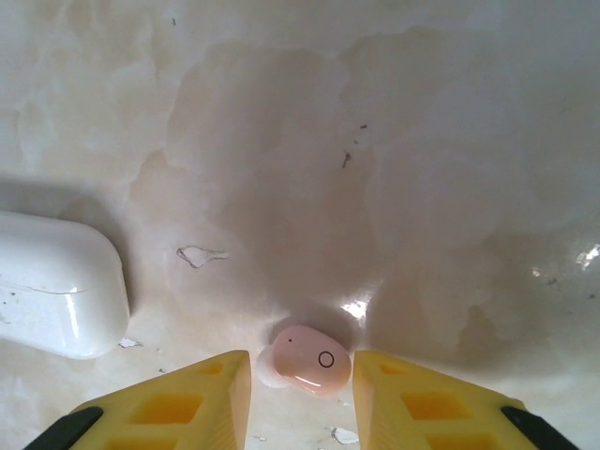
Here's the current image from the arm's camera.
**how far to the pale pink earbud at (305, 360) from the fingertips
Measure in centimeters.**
0.2 cm.

